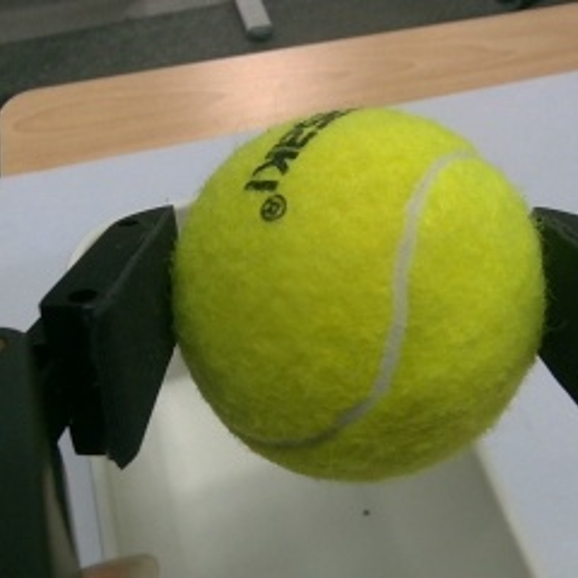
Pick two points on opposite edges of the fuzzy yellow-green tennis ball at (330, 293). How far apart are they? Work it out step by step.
True size: about 6.6 cm
Edges: (174, 293), (543, 293)
Size in pixels = 543 - 174 = 369 px
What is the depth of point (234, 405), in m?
0.091
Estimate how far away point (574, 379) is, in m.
0.094
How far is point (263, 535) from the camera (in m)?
0.204
